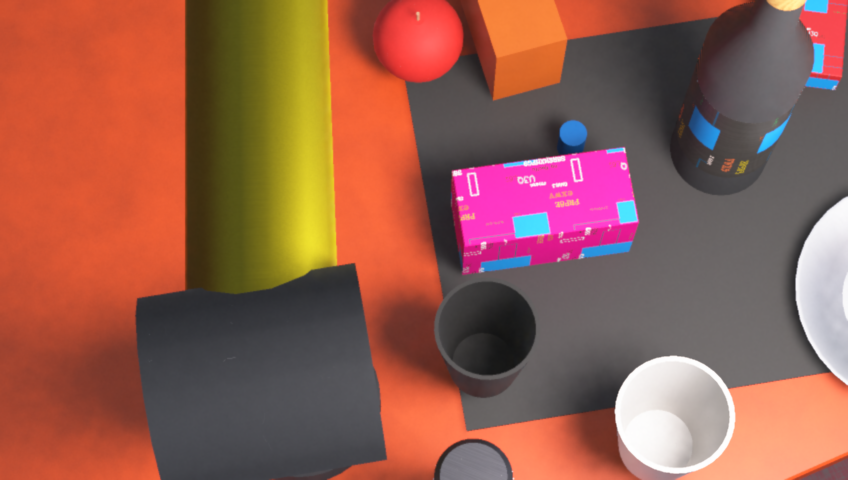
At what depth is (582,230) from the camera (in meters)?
1.351

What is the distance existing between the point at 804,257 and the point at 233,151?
2.236ft

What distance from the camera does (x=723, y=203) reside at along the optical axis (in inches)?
56.34

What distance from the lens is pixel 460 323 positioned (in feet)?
4.461

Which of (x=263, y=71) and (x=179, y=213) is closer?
(x=263, y=71)

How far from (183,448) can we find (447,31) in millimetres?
693

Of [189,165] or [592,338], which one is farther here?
[592,338]

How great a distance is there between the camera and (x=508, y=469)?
123.4 cm

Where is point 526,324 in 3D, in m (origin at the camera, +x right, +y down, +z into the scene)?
(0.073, 0.061, 1.325)

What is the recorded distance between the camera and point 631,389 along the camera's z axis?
130.3 cm

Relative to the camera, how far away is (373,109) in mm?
1459

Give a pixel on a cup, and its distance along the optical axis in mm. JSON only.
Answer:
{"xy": [486, 334], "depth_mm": 1394}

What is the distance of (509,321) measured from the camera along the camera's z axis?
135.5cm

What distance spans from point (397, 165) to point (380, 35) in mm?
103

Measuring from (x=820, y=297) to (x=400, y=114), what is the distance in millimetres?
354

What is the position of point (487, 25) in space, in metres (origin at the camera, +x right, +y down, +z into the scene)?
(0.048, -0.161, 1.388)

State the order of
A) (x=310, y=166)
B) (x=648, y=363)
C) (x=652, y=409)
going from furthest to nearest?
(x=652, y=409) > (x=648, y=363) > (x=310, y=166)

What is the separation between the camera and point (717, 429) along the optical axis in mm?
1305

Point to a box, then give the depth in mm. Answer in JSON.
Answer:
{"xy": [543, 210], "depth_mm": 1354}
